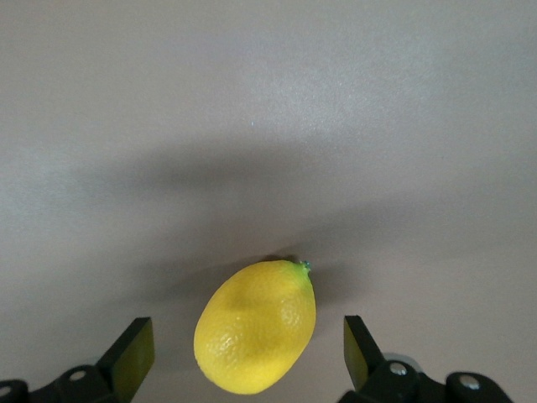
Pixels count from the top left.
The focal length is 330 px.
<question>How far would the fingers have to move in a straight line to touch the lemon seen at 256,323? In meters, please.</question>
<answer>0.018</answer>
